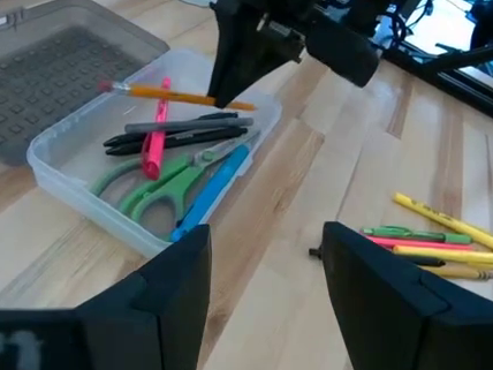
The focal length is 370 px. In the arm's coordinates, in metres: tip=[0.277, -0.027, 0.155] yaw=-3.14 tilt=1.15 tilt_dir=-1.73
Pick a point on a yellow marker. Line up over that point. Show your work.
Yellow marker: pixel (490, 241)
Going straight down, the gripper lands: below the picture
Error right in the picture ≈ 0.326 m
Error up in the picture ≈ 0.165 m
Picture right, in the arm's axes = (cos(yaw), sin(yaw)) = (cos(-3.14), sin(-3.14)) = (-1.000, -0.002)
Picture up, in the arm's axes = (-sin(yaw), cos(yaw)) = (0.002, -1.000)
Move = error right * picture right + error up * picture up = 0.326 * (-1.000, -0.002) + 0.165 * (0.002, -1.000) = (-0.326, -0.166) m
New position = tip + move = (0.277, -0.027) + (-0.326, -0.166) = (-0.049, -0.193) m
Length of the move = sqrt((-0.326)^2 + (-0.166)^2) = 0.366 m
Lined up to begin with (within 0.02 m)? 0.366 >= 0.02, so no
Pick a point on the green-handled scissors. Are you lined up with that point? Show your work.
Green-handled scissors: pixel (182, 171)
Going straight down, the gripper lands: below the picture
Error right in the picture ≈ -0.008 m
Error up in the picture ≈ 0.166 m
Picture right, in the arm's axes = (cos(yaw), sin(yaw)) = (cos(-3.14), sin(-3.14)) = (-1.000, -0.002)
Picture up, in the arm's axes = (-sin(yaw), cos(yaw)) = (0.002, -1.000)
Move = error right * picture right + error up * picture up = -0.008 * (-1.000, -0.002) + 0.166 * (0.002, -1.000) = (0.008, -0.166) m
New position = tip + move = (0.277, -0.027) + (0.008, -0.166) = (0.285, -0.193) m
Length of the move = sqrt(0.008^2 + (-0.166)^2) = 0.166 m
Lined up (within 0.02 m)? 0.166 >= 0.02, so no
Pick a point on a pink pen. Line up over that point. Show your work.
Pink pen: pixel (151, 155)
Going straight down, the gripper lands: below the picture
Error right in the picture ≈ -0.037 m
Error up in the picture ≈ 0.161 m
Picture right, in the arm's axes = (cos(yaw), sin(yaw)) = (cos(-3.14), sin(-3.14)) = (-1.000, -0.002)
Picture up, in the arm's axes = (-sin(yaw), cos(yaw)) = (0.002, -1.000)
Move = error right * picture right + error up * picture up = -0.037 * (-1.000, -0.002) + 0.161 * (0.002, -1.000) = (0.037, -0.161) m
New position = tip + move = (0.277, -0.027) + (0.037, -0.161) = (0.314, -0.188) m
Length of the move = sqrt(0.037^2 + (-0.161)^2) = 0.165 m
Lined up to begin with (within 0.02 m)? 0.165 >= 0.02, so no
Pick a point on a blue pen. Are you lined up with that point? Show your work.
Blue pen: pixel (220, 179)
Going straight down, the gripper lands: below the picture
Error right in the picture ≈ 0.023 m
Error up in the picture ≈ 0.157 m
Picture right, in the arm's axes = (cos(yaw), sin(yaw)) = (cos(-3.14), sin(-3.14)) = (-1.000, -0.002)
Picture up, in the arm's axes = (-sin(yaw), cos(yaw)) = (0.002, -1.000)
Move = error right * picture right + error up * picture up = 0.023 * (-1.000, -0.002) + 0.157 * (0.002, -1.000) = (-0.023, -0.157) m
New position = tip + move = (0.277, -0.027) + (-0.023, -0.157) = (0.254, -0.184) m
Length of the move = sqrt((-0.023)^2 + (-0.157)^2) = 0.159 m
Lined up (within 0.02 m)? 0.159 >= 0.02, so no
